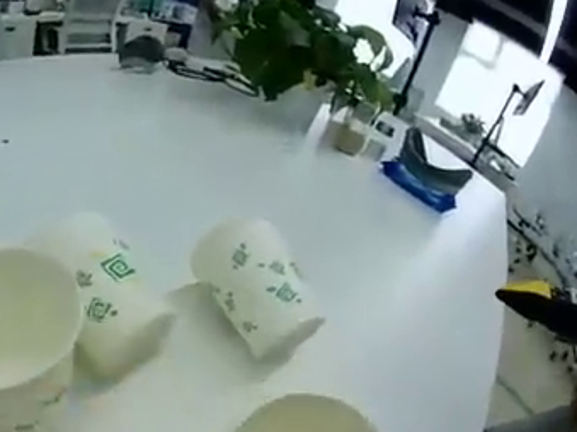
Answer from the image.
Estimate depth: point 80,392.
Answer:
About 15.7 centimetres
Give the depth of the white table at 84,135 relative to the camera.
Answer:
About 41.4 centimetres
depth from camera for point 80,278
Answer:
About 15.7 centimetres
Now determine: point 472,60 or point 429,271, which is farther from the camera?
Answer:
Point 472,60
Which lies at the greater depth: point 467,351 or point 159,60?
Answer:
Point 159,60
